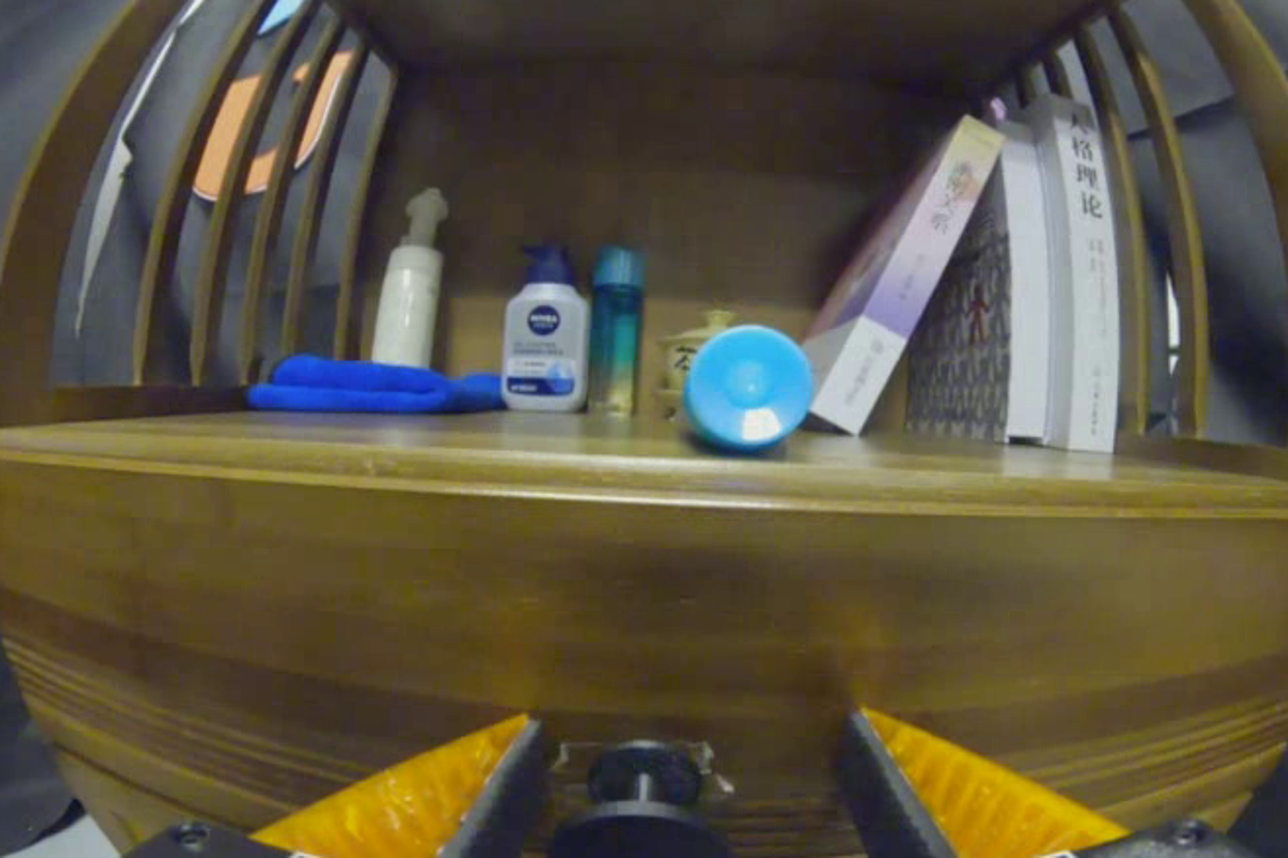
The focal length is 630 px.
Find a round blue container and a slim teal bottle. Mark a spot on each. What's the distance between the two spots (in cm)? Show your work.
Round blue container: pixel (743, 384), depth ≈ 15.4 cm
Slim teal bottle: pixel (616, 324), depth ≈ 44.5 cm
Gap across the image ≈ 12.5 cm
Depth gap = 44.5 − 15.4 = 29.1 cm
Distance = √(gap across the image² + depth gap²) = √(12.5² + 29.1²) = 31.7 cm
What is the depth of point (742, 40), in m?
0.39
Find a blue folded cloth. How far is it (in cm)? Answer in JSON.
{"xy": [365, 384], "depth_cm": 32.7}
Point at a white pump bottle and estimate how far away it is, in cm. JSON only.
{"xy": [408, 281], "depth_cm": 41.0}
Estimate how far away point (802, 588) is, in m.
0.13
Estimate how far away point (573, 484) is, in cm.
13.1
